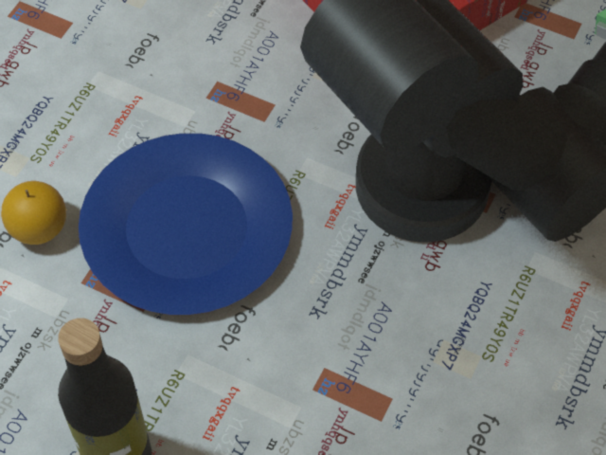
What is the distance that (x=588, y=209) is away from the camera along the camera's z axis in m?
1.220

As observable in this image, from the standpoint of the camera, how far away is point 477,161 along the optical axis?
113.9cm

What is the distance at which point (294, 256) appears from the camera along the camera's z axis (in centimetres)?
123.5

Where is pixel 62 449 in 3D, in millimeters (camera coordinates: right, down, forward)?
(-212, 195, 1132)

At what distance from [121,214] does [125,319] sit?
0.368 ft

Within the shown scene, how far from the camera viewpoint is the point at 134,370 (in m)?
1.172

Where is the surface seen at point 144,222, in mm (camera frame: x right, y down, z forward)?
(-154, -5, 1250)

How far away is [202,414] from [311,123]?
13.18 inches

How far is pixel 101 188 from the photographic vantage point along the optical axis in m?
1.259

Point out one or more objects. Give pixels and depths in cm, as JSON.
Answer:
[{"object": "bottle", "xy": [98, 395], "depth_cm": 97.8}]

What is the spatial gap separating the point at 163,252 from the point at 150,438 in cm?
18.8

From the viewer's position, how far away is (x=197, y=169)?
128.0 cm

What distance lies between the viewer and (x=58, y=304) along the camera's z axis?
3.962 feet

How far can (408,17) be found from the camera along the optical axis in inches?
40.01

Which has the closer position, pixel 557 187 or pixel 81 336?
pixel 81 336

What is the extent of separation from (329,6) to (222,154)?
0.290m

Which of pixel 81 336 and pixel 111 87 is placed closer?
pixel 81 336
